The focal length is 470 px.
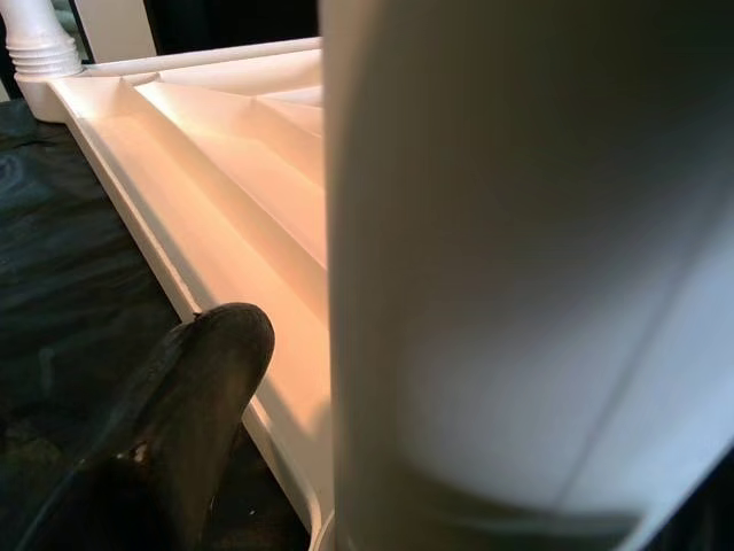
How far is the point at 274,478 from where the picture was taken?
12.0 centimetres

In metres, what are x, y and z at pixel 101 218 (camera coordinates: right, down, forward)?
(-0.148, -0.029, 0.256)

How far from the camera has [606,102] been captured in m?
0.07

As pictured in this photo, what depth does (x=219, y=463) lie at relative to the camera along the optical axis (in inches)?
2.93

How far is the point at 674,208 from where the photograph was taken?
0.272 feet

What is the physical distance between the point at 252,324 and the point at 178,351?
0.76 inches

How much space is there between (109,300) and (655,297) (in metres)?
0.20

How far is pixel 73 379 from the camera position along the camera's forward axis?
0.17 metres

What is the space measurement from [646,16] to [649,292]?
5.3 centimetres

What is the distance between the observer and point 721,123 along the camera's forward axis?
8.2cm

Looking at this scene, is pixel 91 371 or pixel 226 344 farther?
pixel 91 371

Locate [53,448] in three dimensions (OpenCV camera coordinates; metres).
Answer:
(-0.097, 0.055, 0.142)

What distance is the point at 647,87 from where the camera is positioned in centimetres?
7.8

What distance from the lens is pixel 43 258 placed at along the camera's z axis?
0.22 meters

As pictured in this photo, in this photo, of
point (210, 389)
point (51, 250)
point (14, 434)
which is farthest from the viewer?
point (51, 250)

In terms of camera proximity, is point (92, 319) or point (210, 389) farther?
point (92, 319)

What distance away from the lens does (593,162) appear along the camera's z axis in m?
0.08

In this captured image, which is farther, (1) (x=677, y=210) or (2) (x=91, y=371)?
(2) (x=91, y=371)

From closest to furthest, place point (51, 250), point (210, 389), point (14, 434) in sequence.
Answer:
point (210, 389), point (14, 434), point (51, 250)

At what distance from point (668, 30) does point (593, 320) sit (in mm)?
55

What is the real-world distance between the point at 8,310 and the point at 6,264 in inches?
1.48

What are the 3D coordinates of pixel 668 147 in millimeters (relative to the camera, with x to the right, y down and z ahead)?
(53, -21, 80)
